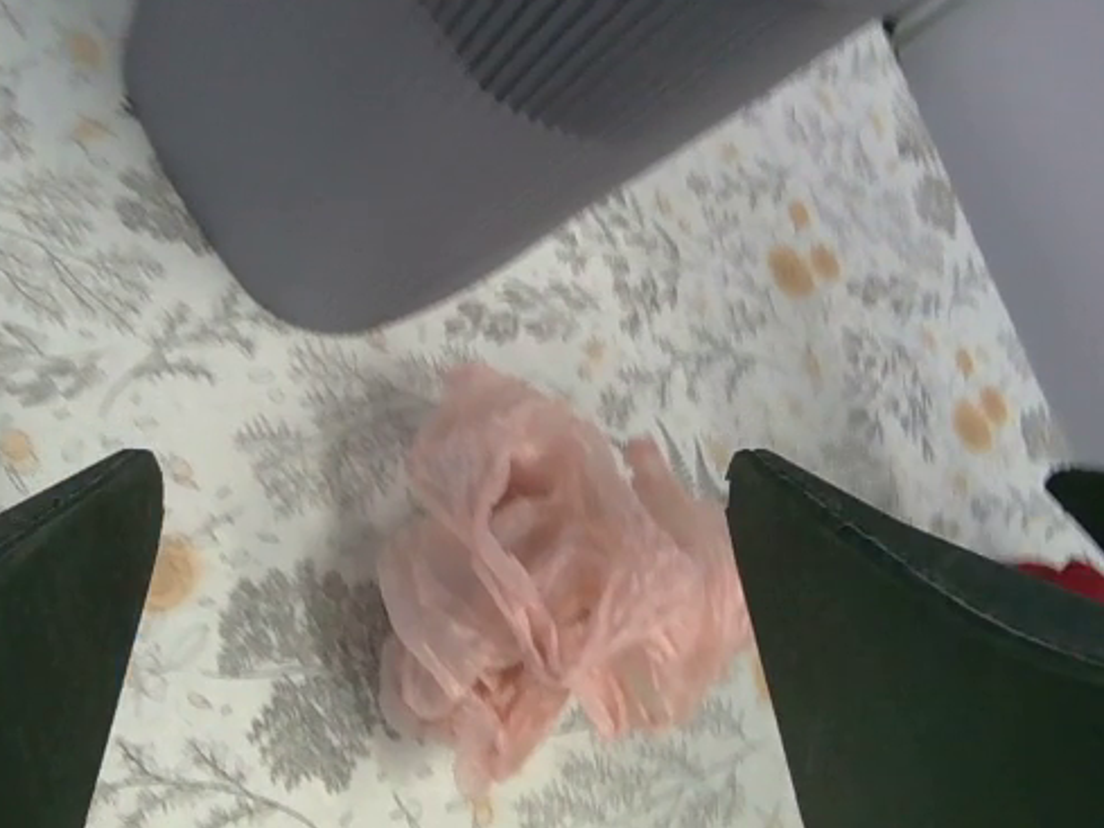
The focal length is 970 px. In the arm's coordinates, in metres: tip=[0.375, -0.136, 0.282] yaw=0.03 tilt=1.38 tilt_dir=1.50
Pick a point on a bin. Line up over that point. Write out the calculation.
Bin: pixel (448, 80)
Spot straight below the gripper: (107, 678)
Error right in the image ≈ 0.034 m
Error up in the image ≈ 0.146 m
Image right, in the arm's axes = (cos(yaw), sin(yaw)) = (cos(0.03), sin(0.03)) = (1.000, 0.030)
Image up, in the arm's axes = (-sin(yaw), cos(yaw)) = (-0.030, 1.000)
Move = error right · image right + error up · image up = 0.034 · (1.000, 0.030) + 0.146 · (-0.030, 1.000) = (0.030, 0.147) m
New position = tip + move = (0.375, -0.136) + (0.030, 0.147) = (0.405, 0.011) m
Length of the move = √(0.030² + 0.147²) = 0.150 m
Already lined up (within 0.02 m)? 0.150 ≥ 0.02, so no
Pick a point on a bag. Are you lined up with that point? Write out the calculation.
Bag: pixel (552, 565)
Spot straight below the gripper: (107, 678)
Error right in the image ≈ 0.138 m
Error up in the image ≈ 0.041 m
Image right, in the arm's axes = (cos(yaw), sin(yaw)) = (cos(0.03), sin(0.03)) = (1.000, 0.030)
Image up, in the arm's axes = (-sin(yaw), cos(yaw)) = (-0.030, 1.000)
Move = error right · image right + error up · image up = 0.138 · (1.000, 0.030) + 0.041 · (-0.030, 1.000) = (0.137, 0.045) m
New position = tip + move = (0.375, -0.136) + (0.137, 0.045) = (0.512, -0.091) m
Length of the move = √(0.137² + 0.045²) = 0.144 m
Lined up (within 0.02 m)? 0.144 ≥ 0.02, so no
